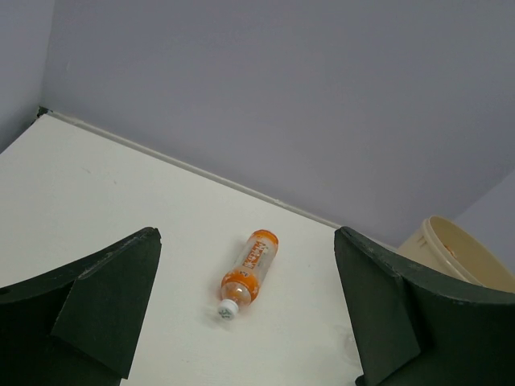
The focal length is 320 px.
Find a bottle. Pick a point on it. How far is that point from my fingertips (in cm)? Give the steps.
Where the fingertips would meet: at (247, 231), depth: about 14.9 cm
Bottle: at (242, 281), depth: about 51.8 cm
Forward = object depth - fingertip depth = 51.8 - 14.9 = 36.9 cm
Right of the fingertips: about -2.2 cm
Down from the fingertips: about 12.3 cm
Straight-line distance = sqrt(forward^2 + right^2 + down^2) = sqrt(36.9^2 + (-2.2)^2 + 12.3^2) = 39.0 cm
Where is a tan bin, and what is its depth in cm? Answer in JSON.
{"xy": [440, 245], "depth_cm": 58.6}
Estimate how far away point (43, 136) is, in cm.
61.3
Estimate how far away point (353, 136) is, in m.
0.792
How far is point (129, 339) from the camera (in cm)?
11.4
